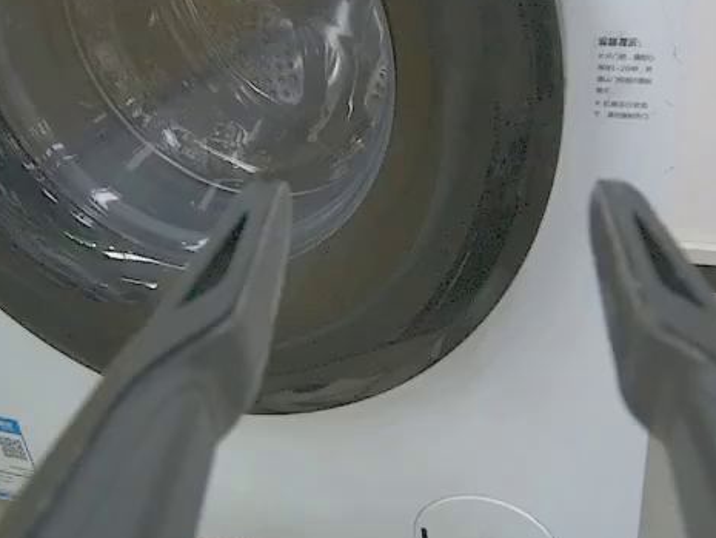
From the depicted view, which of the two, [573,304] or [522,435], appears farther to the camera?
[522,435]

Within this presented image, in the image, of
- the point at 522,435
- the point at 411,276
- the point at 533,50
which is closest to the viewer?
the point at 533,50

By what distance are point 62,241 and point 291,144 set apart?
0.594 ft

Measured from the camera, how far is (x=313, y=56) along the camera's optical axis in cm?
47.5

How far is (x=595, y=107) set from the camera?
391mm

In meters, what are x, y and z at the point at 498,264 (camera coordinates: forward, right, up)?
(0.417, 0.078, 0.002)

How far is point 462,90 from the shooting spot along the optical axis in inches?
14.93

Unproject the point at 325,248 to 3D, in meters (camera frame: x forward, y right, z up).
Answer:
(0.495, -0.020, 0.013)

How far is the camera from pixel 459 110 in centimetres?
38.7

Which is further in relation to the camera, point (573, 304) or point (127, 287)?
point (127, 287)

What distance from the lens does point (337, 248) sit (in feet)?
1.605

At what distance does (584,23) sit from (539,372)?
9.14 inches

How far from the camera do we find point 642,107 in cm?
38.3

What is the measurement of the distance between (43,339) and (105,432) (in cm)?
54.3

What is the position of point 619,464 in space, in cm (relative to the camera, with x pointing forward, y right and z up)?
(52.0, 17.8, -13.3)

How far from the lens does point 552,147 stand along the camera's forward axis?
1.216 ft

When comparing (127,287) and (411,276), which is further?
(127,287)

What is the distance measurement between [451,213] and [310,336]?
5.48 inches

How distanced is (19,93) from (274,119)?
18.7 centimetres

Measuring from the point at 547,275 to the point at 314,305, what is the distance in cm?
15.0

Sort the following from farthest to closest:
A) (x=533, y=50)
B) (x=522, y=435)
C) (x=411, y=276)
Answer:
(x=522, y=435) → (x=411, y=276) → (x=533, y=50)

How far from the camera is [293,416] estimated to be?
0.592m

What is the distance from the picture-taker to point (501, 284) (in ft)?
1.387
